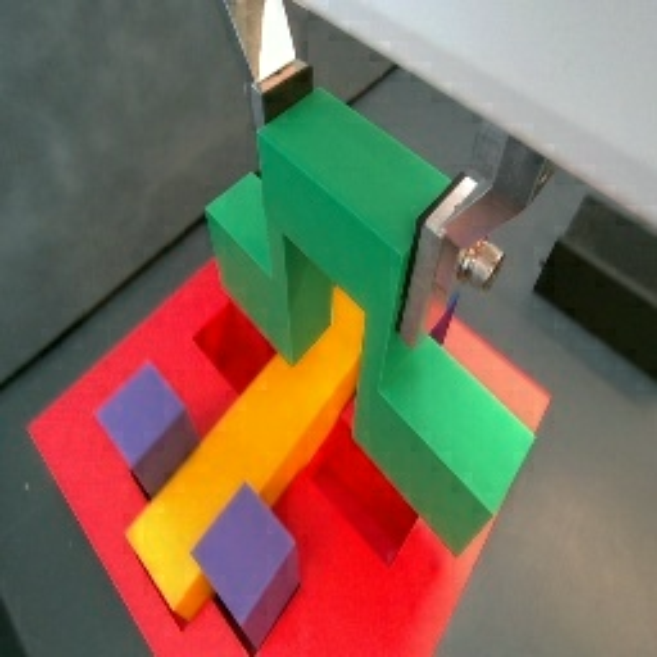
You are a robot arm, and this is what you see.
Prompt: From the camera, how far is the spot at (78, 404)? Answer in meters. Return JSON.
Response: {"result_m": 0.246}

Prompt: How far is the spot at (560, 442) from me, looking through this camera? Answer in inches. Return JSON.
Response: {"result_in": 11.7}

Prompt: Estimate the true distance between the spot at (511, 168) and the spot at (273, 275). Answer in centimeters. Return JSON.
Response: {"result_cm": 11.6}

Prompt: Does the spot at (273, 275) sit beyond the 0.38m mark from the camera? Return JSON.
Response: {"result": false}

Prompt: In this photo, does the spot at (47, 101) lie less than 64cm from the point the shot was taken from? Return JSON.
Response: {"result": true}

